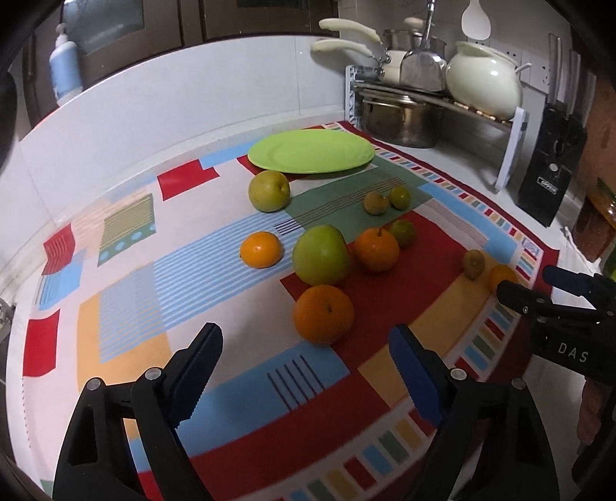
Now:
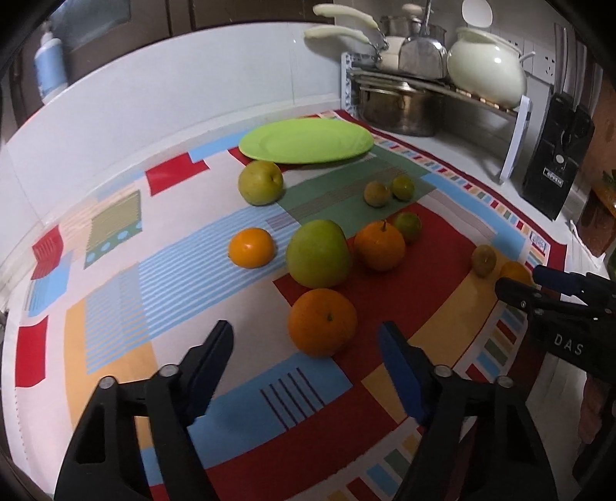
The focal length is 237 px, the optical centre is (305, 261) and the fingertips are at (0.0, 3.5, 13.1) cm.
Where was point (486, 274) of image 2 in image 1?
[476, 276]
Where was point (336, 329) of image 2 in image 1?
[335, 321]
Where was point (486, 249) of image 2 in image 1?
[475, 254]
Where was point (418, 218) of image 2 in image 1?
[412, 225]
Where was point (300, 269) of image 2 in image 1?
[305, 269]
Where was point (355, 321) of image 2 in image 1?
[353, 315]
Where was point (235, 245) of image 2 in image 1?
[246, 247]
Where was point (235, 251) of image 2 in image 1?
[246, 252]
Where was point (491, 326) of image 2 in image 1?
[479, 324]
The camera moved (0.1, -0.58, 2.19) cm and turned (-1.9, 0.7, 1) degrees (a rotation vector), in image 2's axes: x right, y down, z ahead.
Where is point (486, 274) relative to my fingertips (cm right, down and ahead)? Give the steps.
In image 1: (476, 276)
Lens distortion: too large to triangulate
Depth: about 16.7 cm
Right of the camera: about 16.3 cm
Down from the camera: about 1.2 cm
Offset = (right, down, depth) - fingertips = (16.3, 1.2, 16.7) - (0.0, 3.5, 13.1) = (16.3, -2.3, 3.6) cm
Between the fingers? no
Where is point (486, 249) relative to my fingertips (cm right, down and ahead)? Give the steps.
In image 1: (475, 254)
Lens distortion: too large to triangulate
Depth: about 16.6 cm
Right of the camera: about 16.1 cm
Down from the camera: about -1.0 cm
Offset = (right, down, depth) - fingertips = (16.1, -1.0, 16.6) - (0.0, 3.5, 13.1) = (16.1, -4.5, 3.5) cm
Between the fingers? no
